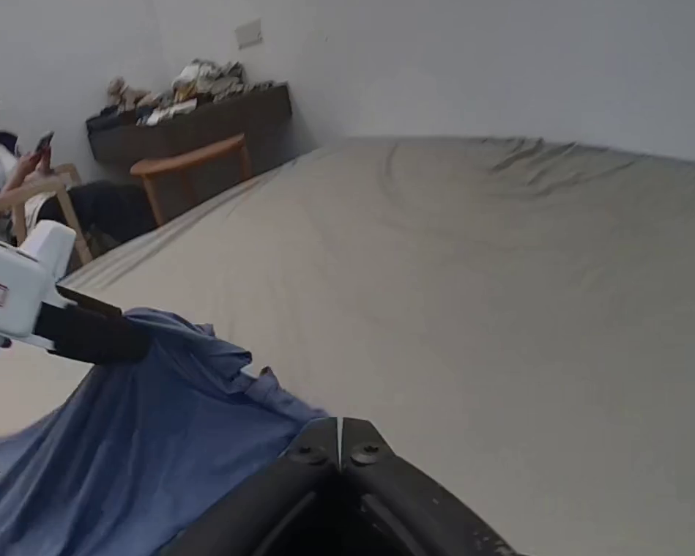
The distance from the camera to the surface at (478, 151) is one thousand one hundred thirteen millimetres.
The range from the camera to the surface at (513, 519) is two hundred ninety-three millimetres.
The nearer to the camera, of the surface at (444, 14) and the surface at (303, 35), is the surface at (444, 14).
